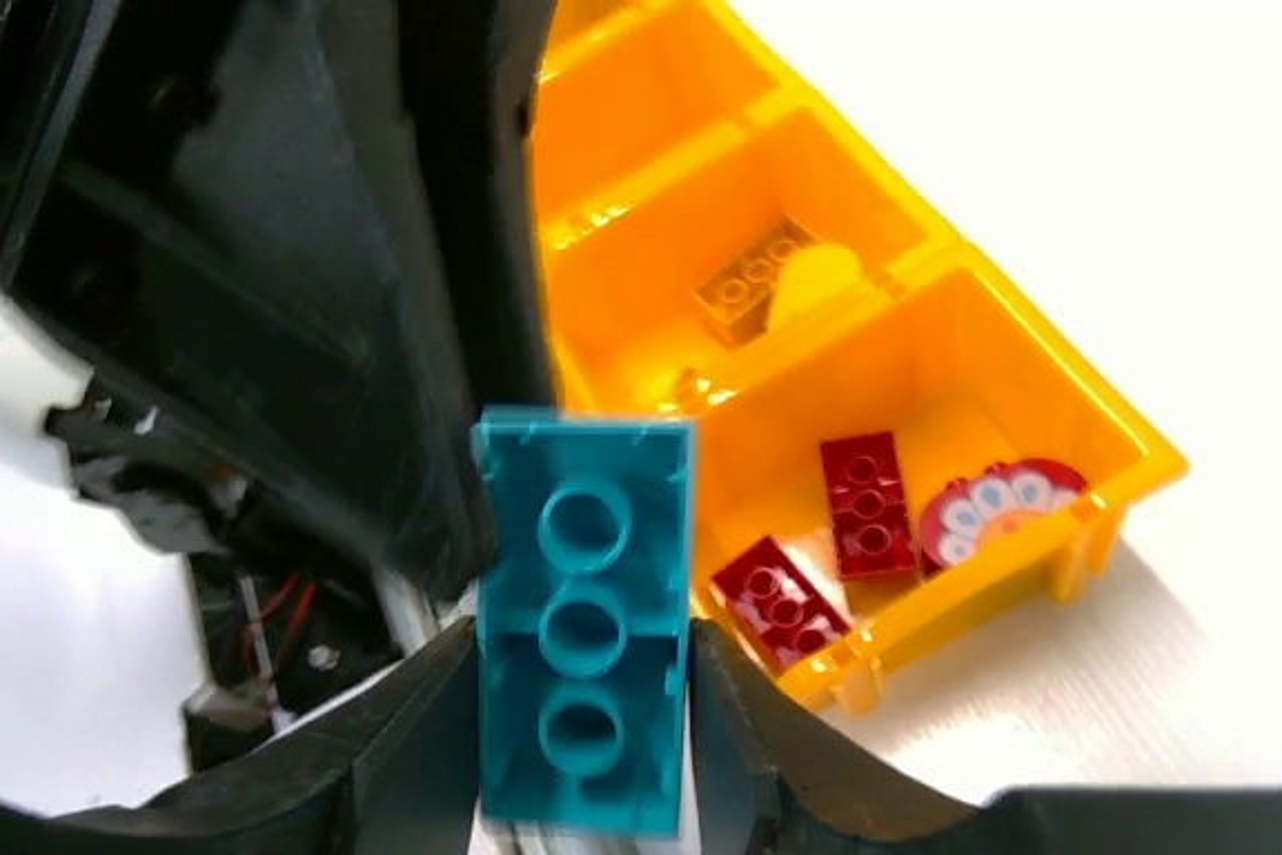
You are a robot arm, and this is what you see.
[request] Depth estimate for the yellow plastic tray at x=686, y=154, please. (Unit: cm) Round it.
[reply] 40 centimetres, roughly.
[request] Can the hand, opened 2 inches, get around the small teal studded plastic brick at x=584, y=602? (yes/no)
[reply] Yes.
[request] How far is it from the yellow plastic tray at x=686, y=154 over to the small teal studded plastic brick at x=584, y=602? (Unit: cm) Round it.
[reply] Around 33 centimetres, point to point.
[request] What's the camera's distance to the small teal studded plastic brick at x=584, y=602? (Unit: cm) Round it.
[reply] About 13 centimetres from the camera.
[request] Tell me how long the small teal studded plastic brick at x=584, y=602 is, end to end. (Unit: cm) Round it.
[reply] Around 6 centimetres long.
